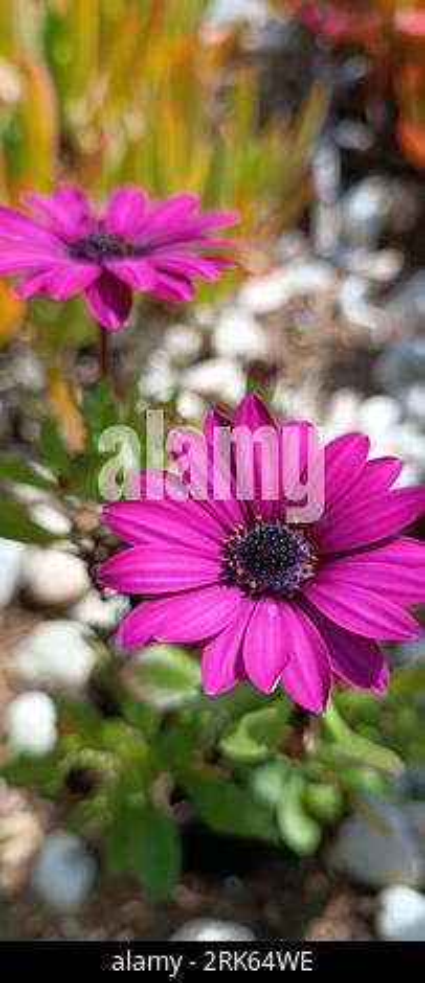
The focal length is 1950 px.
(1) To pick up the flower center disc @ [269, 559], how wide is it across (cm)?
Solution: About 1.5 centimetres.
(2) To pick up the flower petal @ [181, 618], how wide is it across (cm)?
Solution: About 0.8 centimetres.
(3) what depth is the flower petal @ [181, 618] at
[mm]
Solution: Roughly 306 millimetres from the viewpoint.
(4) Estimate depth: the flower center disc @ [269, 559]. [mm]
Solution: Around 322 millimetres.
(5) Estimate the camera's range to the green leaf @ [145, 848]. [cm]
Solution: Maybe 38.4 centimetres.
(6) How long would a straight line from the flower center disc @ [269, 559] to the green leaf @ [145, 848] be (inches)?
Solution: About 3.5 inches apart.
